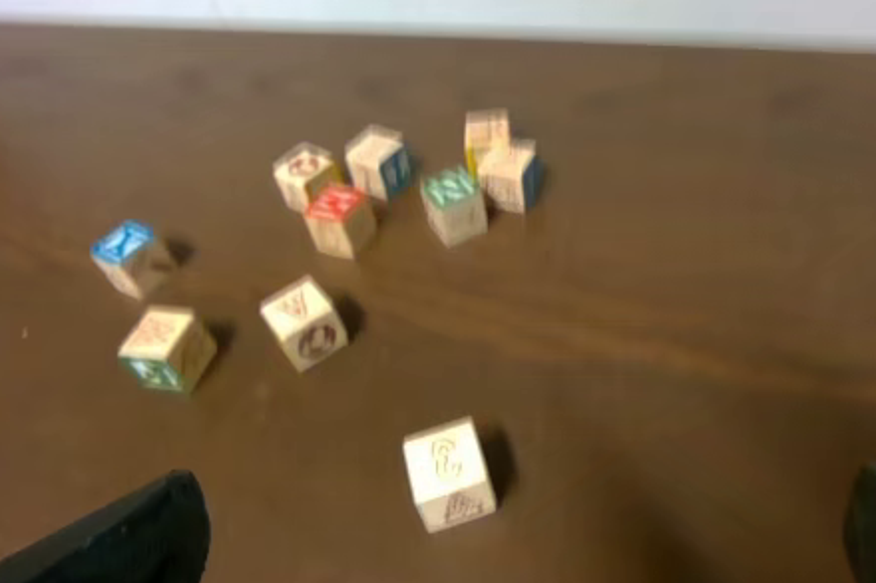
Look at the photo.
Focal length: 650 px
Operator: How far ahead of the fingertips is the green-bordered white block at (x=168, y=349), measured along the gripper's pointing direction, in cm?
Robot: ~20.9 cm.
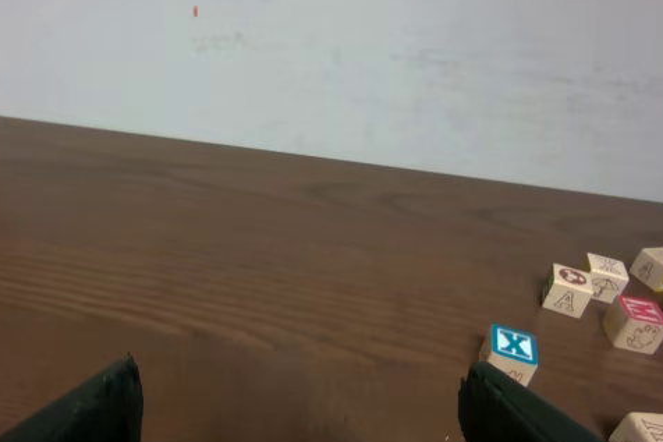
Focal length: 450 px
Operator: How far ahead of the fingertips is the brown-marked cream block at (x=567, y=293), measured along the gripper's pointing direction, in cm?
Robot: ~23.7 cm.
